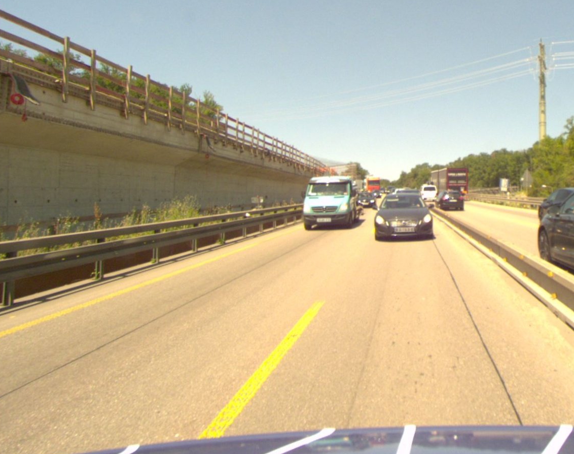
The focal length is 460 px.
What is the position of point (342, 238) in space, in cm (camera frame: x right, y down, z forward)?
(209, 41, 1642)

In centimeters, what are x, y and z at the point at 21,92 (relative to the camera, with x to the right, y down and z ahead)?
(-562, -307, 1215)

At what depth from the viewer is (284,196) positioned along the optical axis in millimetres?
41537

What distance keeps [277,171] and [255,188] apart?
2.47 m

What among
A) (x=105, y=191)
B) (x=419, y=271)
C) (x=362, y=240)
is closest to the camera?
(x=419, y=271)

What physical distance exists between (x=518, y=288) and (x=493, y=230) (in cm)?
1113

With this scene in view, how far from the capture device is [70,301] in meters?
8.94

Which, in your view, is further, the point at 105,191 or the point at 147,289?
the point at 105,191

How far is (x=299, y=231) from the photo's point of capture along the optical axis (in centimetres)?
2068

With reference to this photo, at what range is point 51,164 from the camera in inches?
598

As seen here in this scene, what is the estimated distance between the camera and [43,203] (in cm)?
1499

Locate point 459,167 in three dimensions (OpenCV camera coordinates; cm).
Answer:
(2021, -681, 5060)

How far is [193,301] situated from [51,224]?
648 cm

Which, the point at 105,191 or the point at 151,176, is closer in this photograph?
the point at 105,191

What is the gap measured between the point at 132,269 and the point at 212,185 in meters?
13.9

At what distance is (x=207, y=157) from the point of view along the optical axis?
22.1 metres

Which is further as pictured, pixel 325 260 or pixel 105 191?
pixel 105 191

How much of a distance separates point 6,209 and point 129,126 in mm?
4476

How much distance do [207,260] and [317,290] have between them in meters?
5.37

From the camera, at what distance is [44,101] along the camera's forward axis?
13.3 m

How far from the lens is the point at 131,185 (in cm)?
1898

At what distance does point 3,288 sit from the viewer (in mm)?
7721

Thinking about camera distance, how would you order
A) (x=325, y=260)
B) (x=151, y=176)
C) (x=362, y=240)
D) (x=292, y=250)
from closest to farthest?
1. (x=325, y=260)
2. (x=292, y=250)
3. (x=362, y=240)
4. (x=151, y=176)
